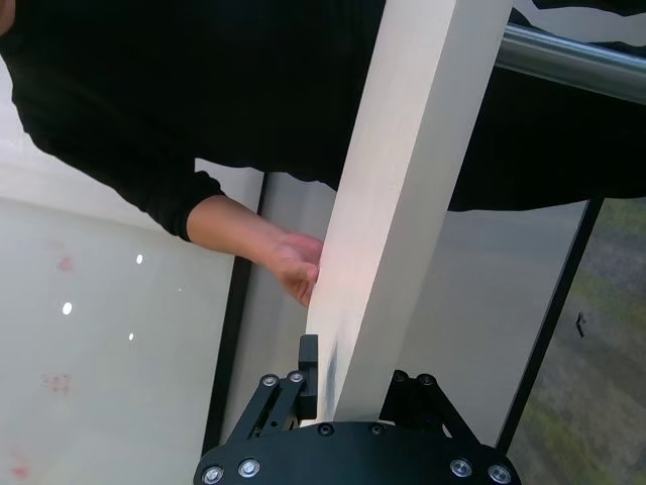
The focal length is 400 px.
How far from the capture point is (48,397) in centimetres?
129.5

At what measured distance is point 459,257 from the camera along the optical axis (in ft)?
4.09

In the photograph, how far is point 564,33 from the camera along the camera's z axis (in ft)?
3.57

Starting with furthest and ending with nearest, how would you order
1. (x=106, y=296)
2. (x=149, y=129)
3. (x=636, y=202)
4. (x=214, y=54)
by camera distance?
(x=106, y=296) → (x=636, y=202) → (x=149, y=129) → (x=214, y=54)

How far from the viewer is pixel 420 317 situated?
1.29 meters

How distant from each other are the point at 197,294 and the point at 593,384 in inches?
45.98

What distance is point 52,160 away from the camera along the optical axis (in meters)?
1.11

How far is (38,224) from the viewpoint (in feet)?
3.78

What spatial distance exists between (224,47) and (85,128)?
0.24 meters

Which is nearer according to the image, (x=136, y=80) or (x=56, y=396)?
(x=136, y=80)

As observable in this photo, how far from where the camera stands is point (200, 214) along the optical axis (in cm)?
60.4

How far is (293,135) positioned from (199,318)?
0.84 metres

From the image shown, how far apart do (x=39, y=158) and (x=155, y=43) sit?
861 millimetres

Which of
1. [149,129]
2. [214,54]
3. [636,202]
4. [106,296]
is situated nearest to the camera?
[214,54]

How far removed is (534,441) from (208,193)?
1299mm

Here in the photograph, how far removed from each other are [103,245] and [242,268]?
419 millimetres

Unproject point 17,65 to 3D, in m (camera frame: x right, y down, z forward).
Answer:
(-0.373, -0.225, 0.487)

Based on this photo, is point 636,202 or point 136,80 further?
point 636,202

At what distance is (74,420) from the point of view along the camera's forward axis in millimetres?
1323

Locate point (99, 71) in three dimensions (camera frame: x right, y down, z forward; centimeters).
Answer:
(-27.5, -22.0, 49.2)

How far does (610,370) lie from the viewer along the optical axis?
1.04 m

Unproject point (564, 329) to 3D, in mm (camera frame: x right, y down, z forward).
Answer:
(777, 262, 1238)
